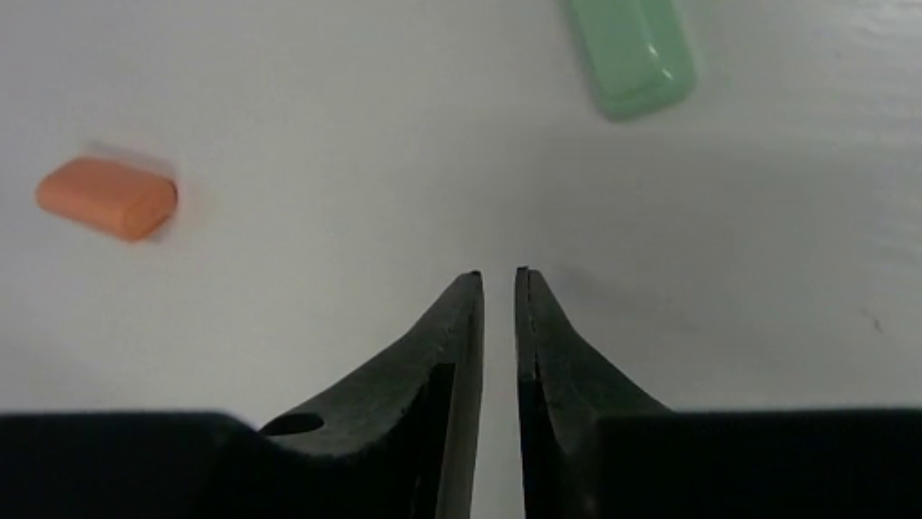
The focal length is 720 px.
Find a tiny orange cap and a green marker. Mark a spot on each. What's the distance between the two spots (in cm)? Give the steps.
Tiny orange cap: at (112, 198), depth ≈ 22.3 cm
Green marker: at (639, 58), depth ≈ 16.8 cm
Gap across the image ≈ 15.9 cm
Depth gap = 22.3 - 16.8 = 5.5 cm
Total distance = sqrt(gap across the image^2 + depth gap^2) = sqrt(15.9^2 + 5.5^2) = 16.8 cm
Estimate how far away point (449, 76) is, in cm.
19.1
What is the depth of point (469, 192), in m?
0.19
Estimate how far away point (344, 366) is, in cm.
21.6
